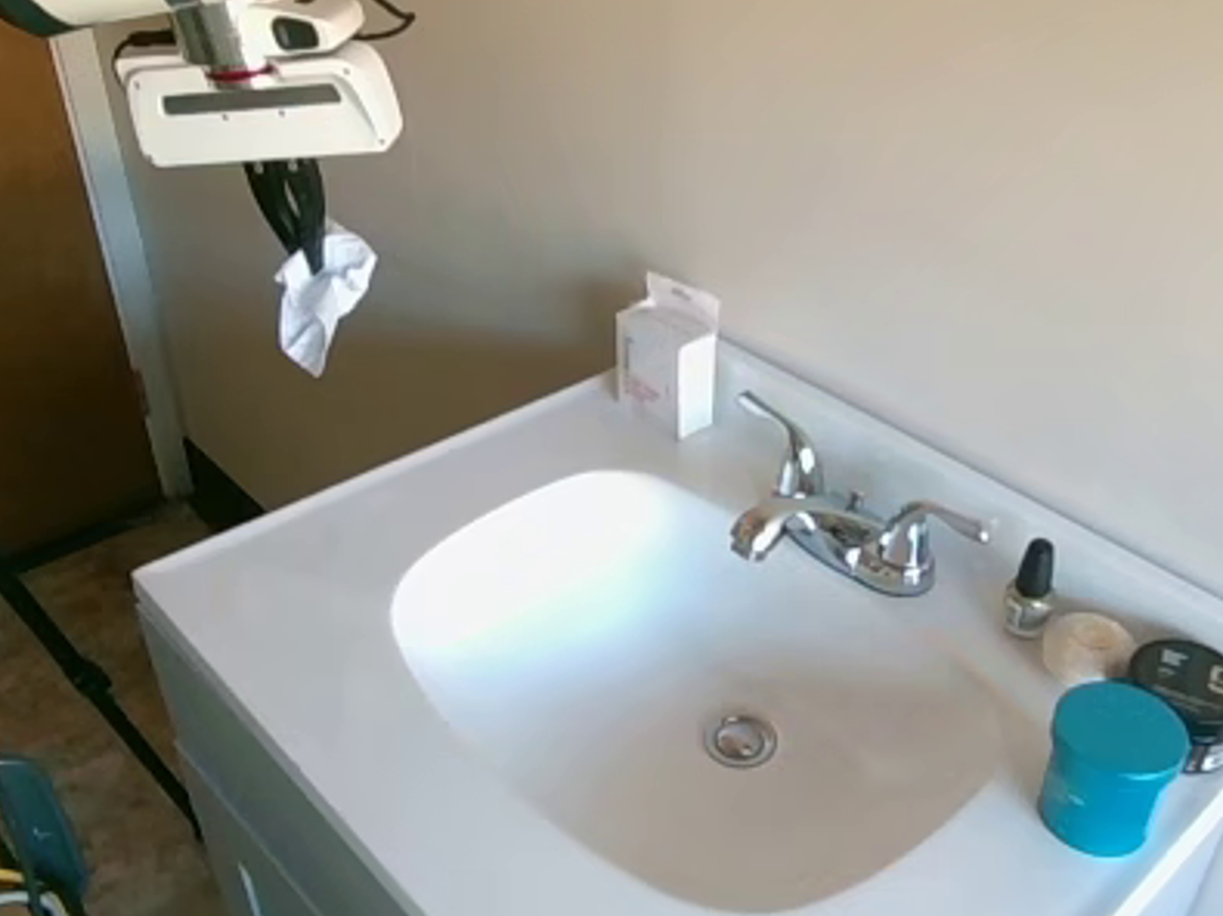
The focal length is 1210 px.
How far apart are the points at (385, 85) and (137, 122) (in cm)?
19.1
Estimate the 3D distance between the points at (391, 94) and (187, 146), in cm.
16.2
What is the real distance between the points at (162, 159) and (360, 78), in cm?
18.4
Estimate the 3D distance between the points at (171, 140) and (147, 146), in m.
0.022
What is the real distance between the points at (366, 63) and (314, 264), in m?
0.174
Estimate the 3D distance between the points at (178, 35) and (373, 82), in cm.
13.3
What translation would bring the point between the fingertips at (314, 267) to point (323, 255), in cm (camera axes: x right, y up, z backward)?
0.8, 0.9, 0.3
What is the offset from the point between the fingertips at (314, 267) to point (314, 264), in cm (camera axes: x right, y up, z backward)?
0.4, 0.0, 1.4
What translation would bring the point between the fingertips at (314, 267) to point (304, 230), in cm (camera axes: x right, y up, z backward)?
0.2, 2.4, 3.1
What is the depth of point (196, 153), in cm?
91.1
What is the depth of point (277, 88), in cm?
87.6
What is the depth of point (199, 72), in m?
0.874
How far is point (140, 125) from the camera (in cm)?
90.3
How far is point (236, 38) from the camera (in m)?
0.832
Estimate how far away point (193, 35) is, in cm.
83.2
